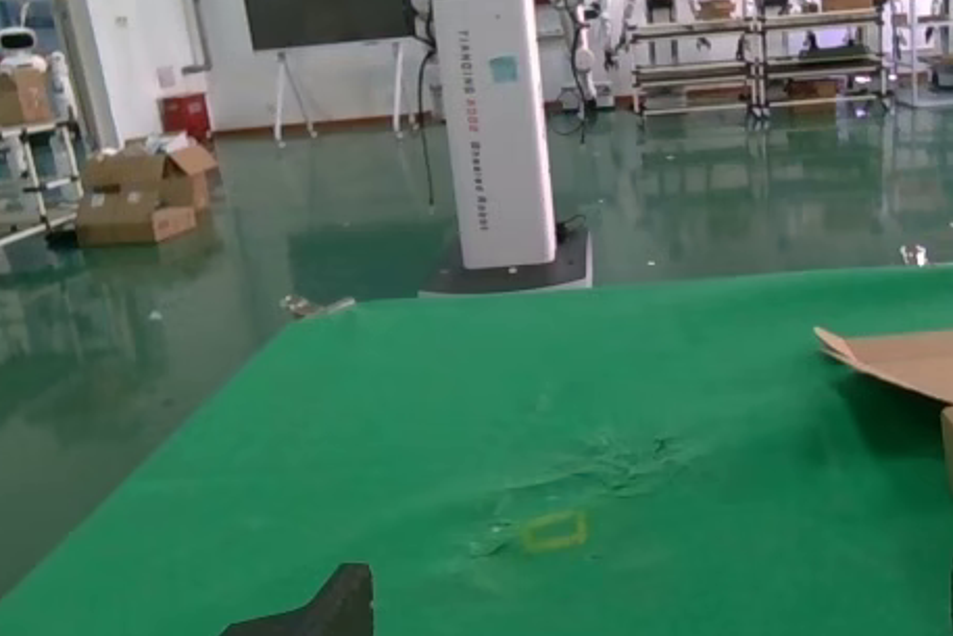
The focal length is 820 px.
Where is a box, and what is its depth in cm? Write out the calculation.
Position in the image: (11, 96)
Edges: (4, 73), (10, 127)
Span in the image = √((10 − 4)² + (127 − 73)²) = 54 px
True span ≈ 30.1 cm
Distance from the camera = focal length × true span ÷ span in the image = 820 × 30.1 ÷ 54 = 457.1 cm
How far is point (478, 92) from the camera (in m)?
2.717
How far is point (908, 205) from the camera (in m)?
3.793
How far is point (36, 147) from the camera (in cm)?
510.1
